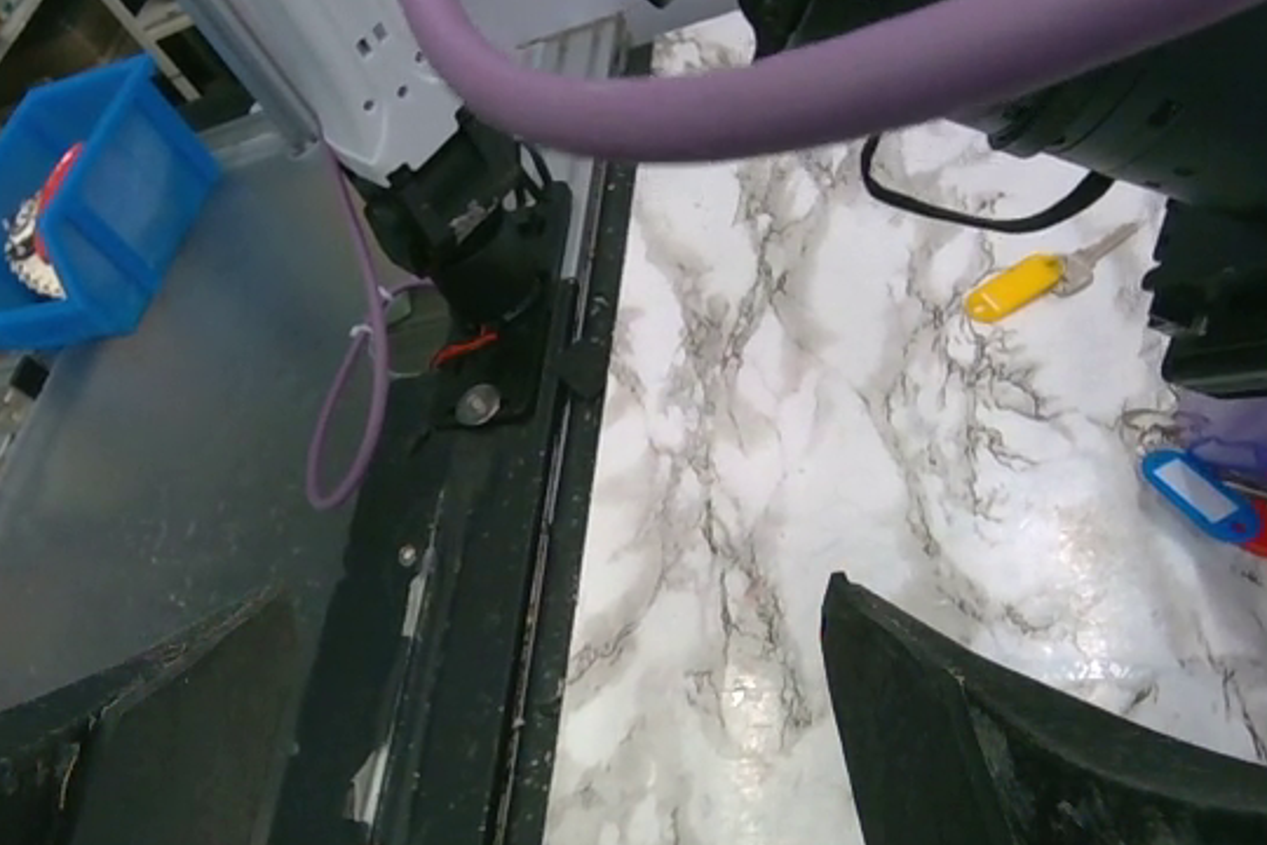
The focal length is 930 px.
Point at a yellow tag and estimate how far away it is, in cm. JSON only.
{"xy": [1035, 275], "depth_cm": 45.1}
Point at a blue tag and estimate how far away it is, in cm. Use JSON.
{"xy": [1223, 515], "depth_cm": 35.0}
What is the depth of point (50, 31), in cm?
230.7
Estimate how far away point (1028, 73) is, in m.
0.079
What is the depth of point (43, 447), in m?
0.740
